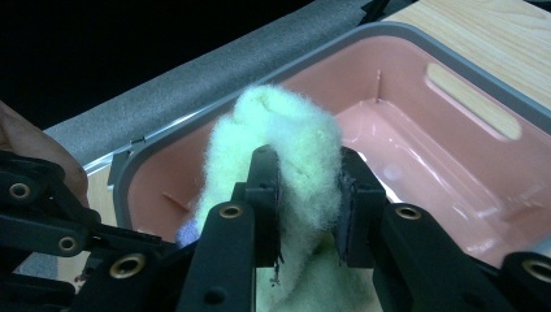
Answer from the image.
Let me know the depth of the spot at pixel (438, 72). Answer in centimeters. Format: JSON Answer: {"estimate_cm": 21.8}
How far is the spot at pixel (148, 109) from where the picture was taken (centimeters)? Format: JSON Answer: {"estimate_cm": 106.4}
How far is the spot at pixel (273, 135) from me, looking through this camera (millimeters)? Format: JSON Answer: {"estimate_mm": 90}
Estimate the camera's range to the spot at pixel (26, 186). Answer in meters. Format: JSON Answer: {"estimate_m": 0.074}
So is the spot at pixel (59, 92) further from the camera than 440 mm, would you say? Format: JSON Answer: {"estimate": true}
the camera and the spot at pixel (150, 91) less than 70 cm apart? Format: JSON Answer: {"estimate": false}
